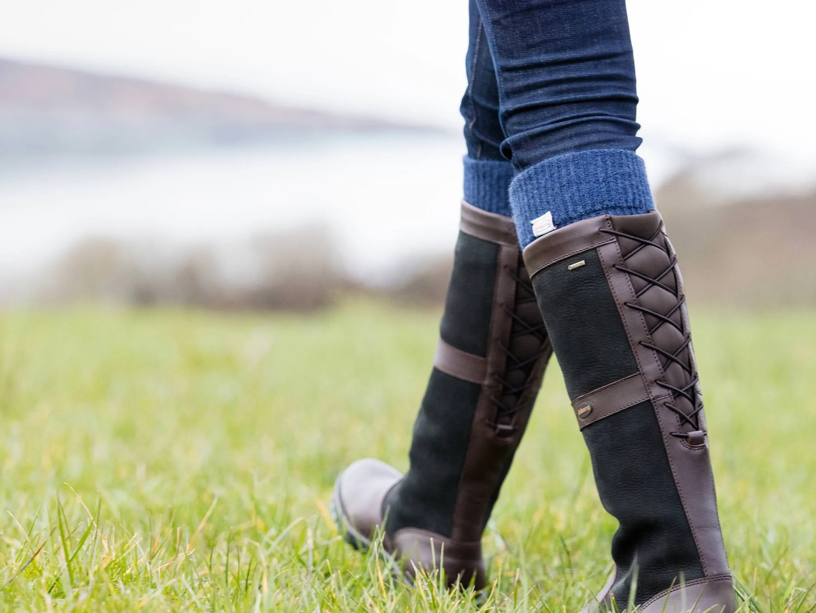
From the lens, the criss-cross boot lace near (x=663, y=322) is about 1161 millimetres away.
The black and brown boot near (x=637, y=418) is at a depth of 1153 millimetres.
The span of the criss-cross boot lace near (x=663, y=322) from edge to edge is 49 millimetres.
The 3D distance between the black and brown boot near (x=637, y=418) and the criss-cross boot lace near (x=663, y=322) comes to 91 millimetres.
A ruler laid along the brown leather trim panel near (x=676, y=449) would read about 318 millimetres.
